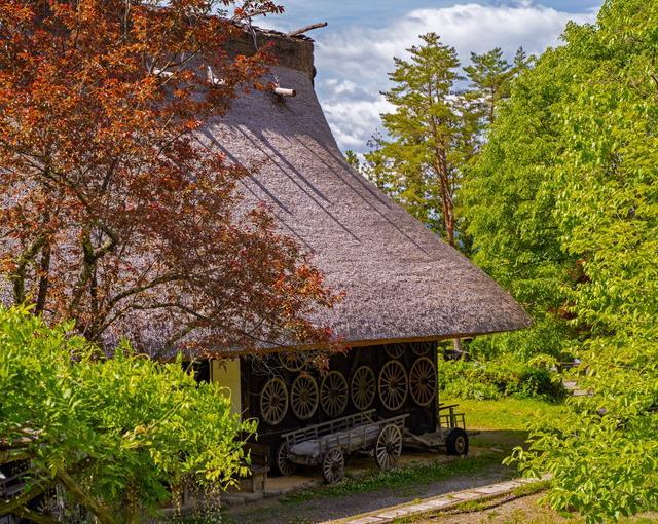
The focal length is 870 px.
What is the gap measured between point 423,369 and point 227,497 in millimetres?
6239

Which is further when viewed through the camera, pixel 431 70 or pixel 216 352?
pixel 431 70

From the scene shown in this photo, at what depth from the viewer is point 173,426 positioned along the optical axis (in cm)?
430

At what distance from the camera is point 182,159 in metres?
8.92

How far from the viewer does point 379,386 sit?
17.1m

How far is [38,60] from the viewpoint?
862cm

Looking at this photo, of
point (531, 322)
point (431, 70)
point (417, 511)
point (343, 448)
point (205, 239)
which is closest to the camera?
point (205, 239)

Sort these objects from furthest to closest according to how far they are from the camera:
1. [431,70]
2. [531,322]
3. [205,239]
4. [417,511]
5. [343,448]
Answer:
1. [431,70]
2. [531,322]
3. [343,448]
4. [417,511]
5. [205,239]

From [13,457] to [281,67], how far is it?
57.9 ft

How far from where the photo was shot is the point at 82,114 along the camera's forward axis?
8.27 meters

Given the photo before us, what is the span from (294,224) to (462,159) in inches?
858

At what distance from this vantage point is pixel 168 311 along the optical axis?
951 centimetres

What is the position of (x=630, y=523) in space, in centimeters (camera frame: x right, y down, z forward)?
(384, 333, 1112)

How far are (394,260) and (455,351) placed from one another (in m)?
16.9

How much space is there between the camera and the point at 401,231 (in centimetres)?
1741

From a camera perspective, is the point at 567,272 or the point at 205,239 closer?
the point at 205,239

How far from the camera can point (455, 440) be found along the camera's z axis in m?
17.0

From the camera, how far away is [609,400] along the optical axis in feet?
26.7

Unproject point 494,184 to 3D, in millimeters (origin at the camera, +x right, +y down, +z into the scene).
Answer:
(4355, -2048, 23047)

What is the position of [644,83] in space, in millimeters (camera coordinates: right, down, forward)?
(3992, -2260, 11062)

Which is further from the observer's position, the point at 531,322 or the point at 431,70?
the point at 431,70

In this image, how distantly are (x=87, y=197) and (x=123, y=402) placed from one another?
451 cm

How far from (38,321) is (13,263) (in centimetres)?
457
